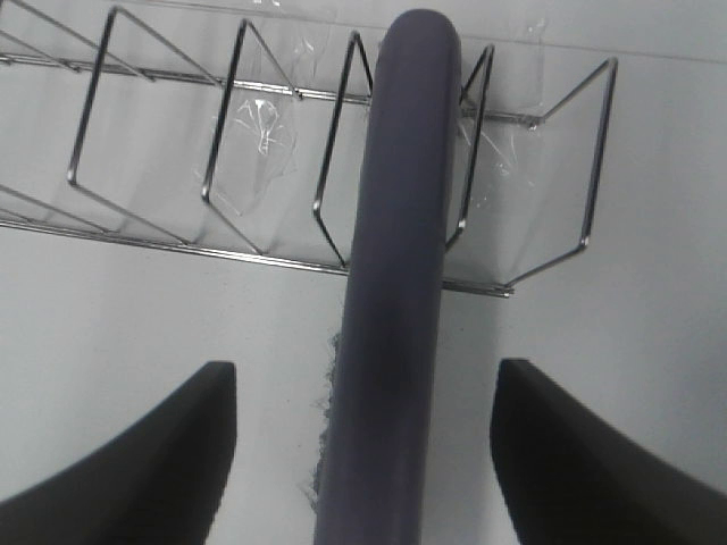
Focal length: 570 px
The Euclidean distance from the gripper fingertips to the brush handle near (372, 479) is 44 mm.
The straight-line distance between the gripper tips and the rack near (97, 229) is 202 mm.
